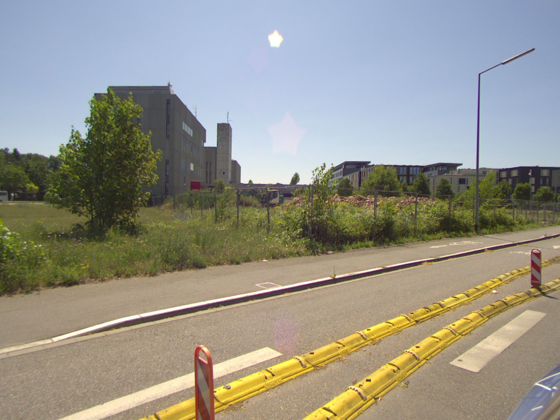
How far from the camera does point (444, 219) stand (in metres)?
17.9

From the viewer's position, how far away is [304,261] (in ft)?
30.0

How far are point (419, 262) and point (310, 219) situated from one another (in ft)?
11.1

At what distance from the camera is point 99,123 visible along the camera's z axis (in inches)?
487

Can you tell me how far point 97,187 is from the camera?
13001mm

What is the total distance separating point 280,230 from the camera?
13.2 metres

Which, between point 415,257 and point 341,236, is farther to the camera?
point 341,236

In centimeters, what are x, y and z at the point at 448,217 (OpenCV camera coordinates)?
(831, 38, 1832)

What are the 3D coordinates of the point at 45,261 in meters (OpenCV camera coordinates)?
(-4.42, 0.94, 6.53)

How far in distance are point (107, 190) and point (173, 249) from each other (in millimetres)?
5851

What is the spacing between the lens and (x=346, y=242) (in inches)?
484

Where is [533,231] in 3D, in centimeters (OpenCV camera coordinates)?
(1530, 127, 2276)

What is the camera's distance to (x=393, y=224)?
14.5 metres

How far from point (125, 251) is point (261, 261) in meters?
3.16

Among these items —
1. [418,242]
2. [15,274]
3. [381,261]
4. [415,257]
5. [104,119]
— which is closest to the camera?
[15,274]

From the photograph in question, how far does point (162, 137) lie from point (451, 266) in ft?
244

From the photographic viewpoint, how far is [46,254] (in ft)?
22.4

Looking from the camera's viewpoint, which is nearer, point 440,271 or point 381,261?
point 440,271

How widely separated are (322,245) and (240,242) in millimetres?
2492

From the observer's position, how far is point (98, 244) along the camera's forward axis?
8.98 meters

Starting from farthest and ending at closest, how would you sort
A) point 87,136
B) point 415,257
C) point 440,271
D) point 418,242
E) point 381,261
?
point 418,242
point 87,136
point 415,257
point 381,261
point 440,271

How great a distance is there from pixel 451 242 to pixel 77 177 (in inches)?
591

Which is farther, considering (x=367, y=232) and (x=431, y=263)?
(x=367, y=232)
